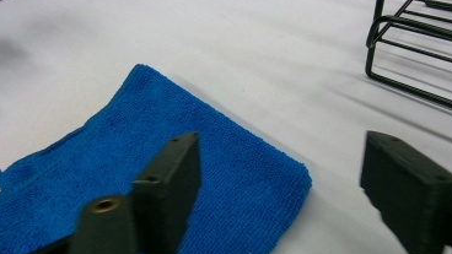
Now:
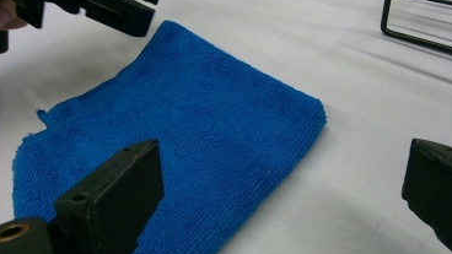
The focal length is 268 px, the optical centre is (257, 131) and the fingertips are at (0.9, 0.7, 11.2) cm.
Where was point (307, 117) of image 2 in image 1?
[291, 185]
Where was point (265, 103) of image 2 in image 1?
[246, 165]
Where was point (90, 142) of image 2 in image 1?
[52, 210]
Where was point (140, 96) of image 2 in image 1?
[110, 151]
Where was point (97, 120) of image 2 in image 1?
[61, 181]
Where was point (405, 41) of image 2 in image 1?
[391, 86]
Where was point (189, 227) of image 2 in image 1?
out of view
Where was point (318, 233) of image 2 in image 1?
out of view
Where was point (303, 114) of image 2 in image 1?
[287, 181]
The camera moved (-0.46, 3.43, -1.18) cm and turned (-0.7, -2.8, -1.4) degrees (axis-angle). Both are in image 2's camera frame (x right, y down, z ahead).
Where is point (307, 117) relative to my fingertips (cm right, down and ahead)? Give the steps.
Match in image 1: (291, 185)
Lens distortion: small
Without the rotation = (291, 185) rotated by (0.7, 2.8, 1.4) degrees = (303, 183)
Disparity in y = 183 − 117 = 66 px
Pixels from centre = 183 − 131 = 52 px
Depth = (focal length × move down − pixels from centre × move ahead) / disparity = (268 × 3.43 − 52 × (-1.18)) / 66 = (919.24 − (-61.36)) / 66 = 980.6 / 66 = 14.9 cm
Right of the camera = (x − centre x) × depth / focal length = (307 − 257) × 14.9 / 268 = 2.8 cm
Down from the camera = (y − centre y) × depth / focal length = (117 − 131) × 14.9 / 268 = -0.8 cm
Offset = (right, down, depth) − fingertips = (2.8, -0.8, 14.9) − (0.9, 0.7, 11.2) = (1.9, -1.5, 3.7) cm
Would the fingertips close on that exact spot? no
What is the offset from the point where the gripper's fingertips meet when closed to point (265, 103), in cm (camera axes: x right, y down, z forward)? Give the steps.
Match in image 1: (246, 165)
Lens distortion: small
Without the rotation = (246, 165) rotated by (0.7, 2.8, 1.4) degrees = (258, 162)
Disparity in y = 162 − 103 = 59 px
Pixels from centre = 162 − 131 = 31 px
Depth = (focal length × move down − pixels from centre × move ahead) / disparity = (268 × 3.43 − 31 × (-1.18)) / 59 = (919.24 − (-36.58)) / 59 = 955.82 / 59 = 16.2 cm
Right of the camera = (x − centre x) × depth / focal length = (265 − 257) × 16.2 / 268 = 0.5 cm
Down from the camera = (y − centre y) × depth / focal length = (103 − 131) × 16.2 / 268 = -1.7 cm
Offset = (right, down, depth) − fingertips = (0.5, -1.7, 16.2) − (0.9, 0.7, 11.2) = (-0.4, -2.4, 5.0) cm
Would the fingertips close on that exact spot? no
